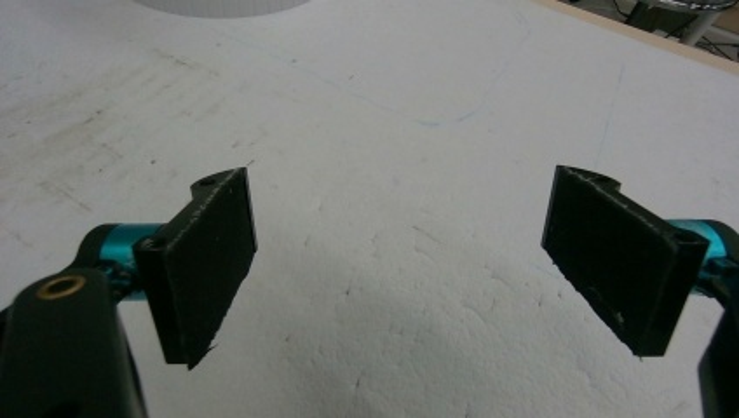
From where the picture was taken, the point at column 424, row 53 is about 25 centimetres away.
From where the picture was taken, the point at column 338, row 349 is about 13 centimetres away.
From where the picture was taken, the point at column 614, row 65 is about 27 centimetres away.
From where the picture was taken, the point at column 91, row 115 is about 19 centimetres away.
From where the picture was taken, the point at column 187, row 350 is about 7 centimetres away.
From where the picture was taken, the point at column 28, row 37 is about 22 centimetres away.
In this image, the depth of the point at column 171, row 314 is roughly 7 centimetres.
The point at column 424, row 53 and the point at column 28, row 37 sit about 24 centimetres from each other.
